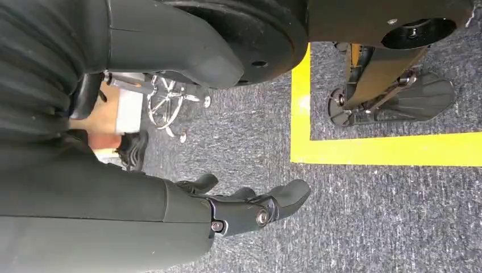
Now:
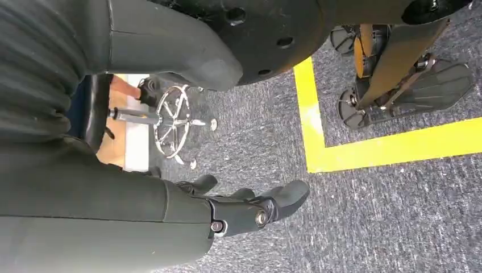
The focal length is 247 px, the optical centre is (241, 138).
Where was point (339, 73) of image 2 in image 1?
[334, 69]
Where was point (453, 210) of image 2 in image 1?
[412, 214]
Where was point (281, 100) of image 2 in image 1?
[274, 88]
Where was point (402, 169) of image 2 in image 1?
[376, 171]
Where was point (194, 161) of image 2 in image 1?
[184, 135]
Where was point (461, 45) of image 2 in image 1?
[451, 61]
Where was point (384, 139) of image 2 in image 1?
[365, 141]
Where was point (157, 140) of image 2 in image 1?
[150, 110]
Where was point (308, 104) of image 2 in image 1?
[300, 95]
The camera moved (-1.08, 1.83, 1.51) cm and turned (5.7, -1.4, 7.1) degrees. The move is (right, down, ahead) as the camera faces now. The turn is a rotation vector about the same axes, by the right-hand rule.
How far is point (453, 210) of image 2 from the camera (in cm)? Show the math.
Same point in image 1: (412, 214)
Lens distortion: small
Without the rotation = (412, 214) rotated by (-5.7, 1.4, -7.1) degrees = (437, 220)
Parallax in x = 437 - 453 = -16 px
Pixels from centre = 437 - 241 = 196 px
Depth = (focal length × move right - pixels from centre × move ahead) / parallax = (247 × (-1.08) - 196 × 1.51) / (-16) = (-266.76 - 295.96) / (-16) = -562.72 / (-16) = 35.2 cm
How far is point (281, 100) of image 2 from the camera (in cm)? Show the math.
Same point in image 1: (274, 88)
Lens distortion: small
Without the rotation = (274, 88) rotated by (-5.7, 1.4, -7.1) degrees = (275, 109)
Parallax in y = 109 - 100 = 9 px, too small to triangulate
Depth ≈ 59.7 cm
